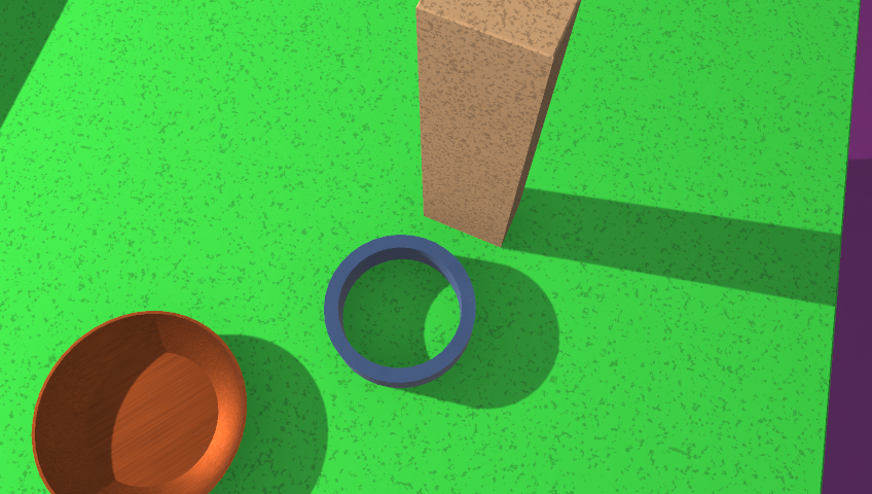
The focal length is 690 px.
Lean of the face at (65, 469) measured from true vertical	48 degrees
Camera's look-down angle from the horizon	71 degrees
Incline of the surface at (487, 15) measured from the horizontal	0 degrees
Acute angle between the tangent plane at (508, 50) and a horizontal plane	90 degrees
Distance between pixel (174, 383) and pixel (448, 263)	19 cm
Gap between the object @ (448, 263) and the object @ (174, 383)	6 cm
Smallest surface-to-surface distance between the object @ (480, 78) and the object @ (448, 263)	2 cm
